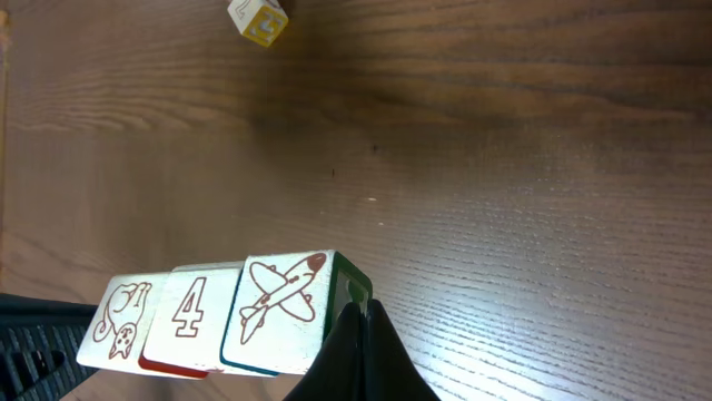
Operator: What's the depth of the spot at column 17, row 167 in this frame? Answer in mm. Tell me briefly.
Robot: Approximately 633 mm.
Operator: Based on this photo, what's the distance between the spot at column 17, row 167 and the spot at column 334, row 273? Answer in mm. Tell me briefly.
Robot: About 802 mm.
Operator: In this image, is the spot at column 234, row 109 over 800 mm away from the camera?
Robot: No.
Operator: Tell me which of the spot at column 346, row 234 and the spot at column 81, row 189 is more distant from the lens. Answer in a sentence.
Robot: The farther one is the spot at column 81, row 189.
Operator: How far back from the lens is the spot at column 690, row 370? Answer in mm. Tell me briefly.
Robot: Depth: 160 mm.
